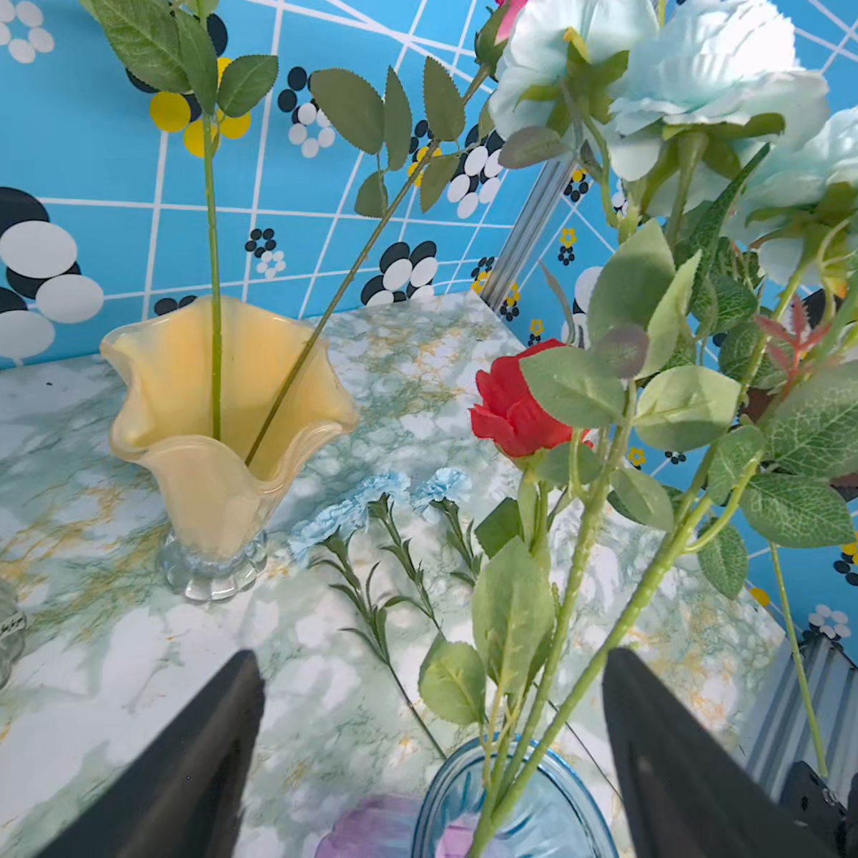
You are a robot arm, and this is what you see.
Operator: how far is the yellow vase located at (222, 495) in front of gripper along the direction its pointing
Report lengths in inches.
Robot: 6.8 in
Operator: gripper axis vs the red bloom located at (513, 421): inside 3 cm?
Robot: no
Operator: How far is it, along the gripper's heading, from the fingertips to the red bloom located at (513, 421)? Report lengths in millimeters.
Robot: 155 mm
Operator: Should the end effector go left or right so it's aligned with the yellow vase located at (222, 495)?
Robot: left
